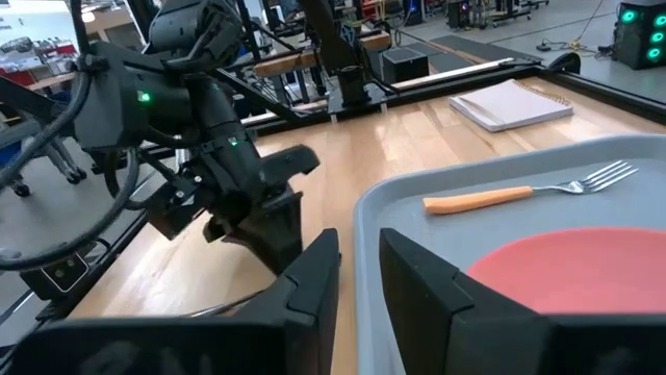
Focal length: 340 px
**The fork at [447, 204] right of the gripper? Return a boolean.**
true

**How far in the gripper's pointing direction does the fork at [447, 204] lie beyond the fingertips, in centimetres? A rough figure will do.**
about 22 centimetres

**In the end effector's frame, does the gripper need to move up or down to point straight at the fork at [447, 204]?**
down

